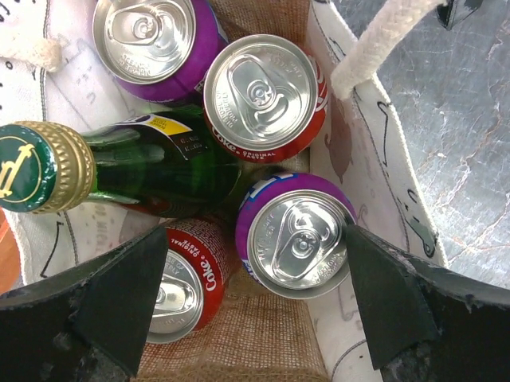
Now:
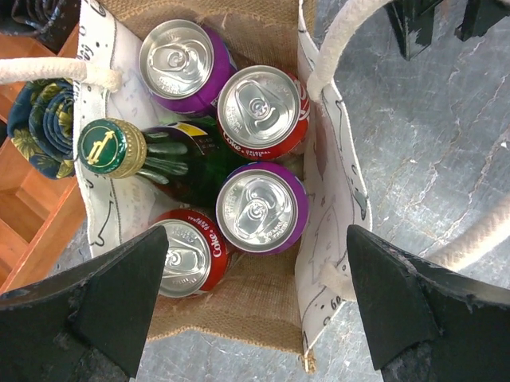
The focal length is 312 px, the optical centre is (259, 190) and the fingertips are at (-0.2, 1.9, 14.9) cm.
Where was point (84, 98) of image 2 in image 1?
[1, 79]
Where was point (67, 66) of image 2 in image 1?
out of view
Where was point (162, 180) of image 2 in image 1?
[129, 200]
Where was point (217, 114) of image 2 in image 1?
[204, 104]
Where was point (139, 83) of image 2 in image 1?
[96, 58]
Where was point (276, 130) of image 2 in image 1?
[284, 124]
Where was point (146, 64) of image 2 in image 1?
[103, 33]
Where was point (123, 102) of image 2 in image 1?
[71, 84]
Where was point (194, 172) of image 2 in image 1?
[175, 182]
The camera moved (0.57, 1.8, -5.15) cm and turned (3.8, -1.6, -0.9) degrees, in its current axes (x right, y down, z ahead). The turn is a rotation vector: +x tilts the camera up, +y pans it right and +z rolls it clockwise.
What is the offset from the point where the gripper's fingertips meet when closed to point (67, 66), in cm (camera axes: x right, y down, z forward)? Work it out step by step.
Match in image 1: out of view, so can't triangulate
Depth ≈ 16.0 cm
Right of the camera ≈ -10.0 cm
Down from the camera ≈ -6.5 cm
Offset = (right, down, depth) − fingertips = (-10.0, -6.5, 16.0) − (-0.2, 1.9, 14.9) = (-9.8, -8.4, 1.1) cm
Between the fingers? no
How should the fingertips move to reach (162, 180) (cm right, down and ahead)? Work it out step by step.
Match in image 1: (129, 200)
Lens distortion: small
Without the rotation = (129, 200) rotated by (-3.8, 1.6, 0.9) degrees = (138, 219)
Parallax in y = 219 − 180 = 39 px
Pixels from centre = 219 − 190 = 29 px
Depth = (focal length × move down − pixels from centre × move ahead) ÷ parallax = (312 × 1.8 − 29 × (-5.15)) ÷ 39 = (561.6 − (-149.35)) ÷ 39 = 710.95 ÷ 39 = 18.2 cm
Right of the camera = (x − centre x) × depth ÷ focal length = (162 − 259) × 18.2 ÷ 312 = -5.7 cm
Down from the camera = (y − centre y) × depth ÷ focal length = (180 − 190) × 18.2 ÷ 312 = -0.6 cm
Offset = (right, down, depth) − fingertips = (-5.7, -0.6, 18.2) − (-0.2, 1.9, 14.9) = (-5.5, -2.5, 3.3) cm
Between the fingers? no
